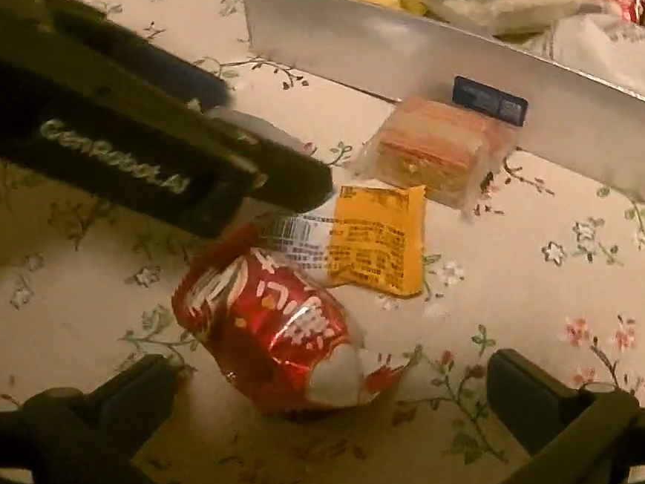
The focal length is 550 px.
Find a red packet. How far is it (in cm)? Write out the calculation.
Location: (277, 333)
Edge pixels: (234, 385), (326, 290)
Apparent size = √((326 − 234)² + (385 − 290)²) = 132 px
True size ≈ 3.6 cm
Distance from the camera = focal length × true size / apparent size = 550 × 3.6 / 132 = 15.0 cm
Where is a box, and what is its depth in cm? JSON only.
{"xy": [643, 149], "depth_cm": 19.0}
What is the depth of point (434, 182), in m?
0.202
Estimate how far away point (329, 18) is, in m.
0.232
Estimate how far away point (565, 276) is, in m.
0.181
